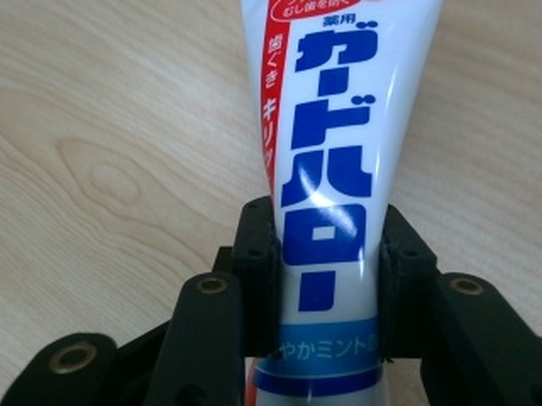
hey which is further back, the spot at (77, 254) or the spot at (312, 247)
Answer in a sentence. Out of the spot at (77, 254) and the spot at (312, 247), the one further from the camera is the spot at (77, 254).
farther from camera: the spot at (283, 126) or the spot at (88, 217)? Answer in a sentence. Between the spot at (283, 126) and the spot at (88, 217), the more distant from the lens is the spot at (88, 217).
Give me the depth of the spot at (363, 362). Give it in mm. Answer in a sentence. The distance between the lens and the spot at (363, 362) is 78 mm.
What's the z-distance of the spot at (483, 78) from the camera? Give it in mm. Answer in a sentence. The depth at the spot at (483, 78) is 133 mm.
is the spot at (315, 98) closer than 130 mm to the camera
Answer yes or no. Yes
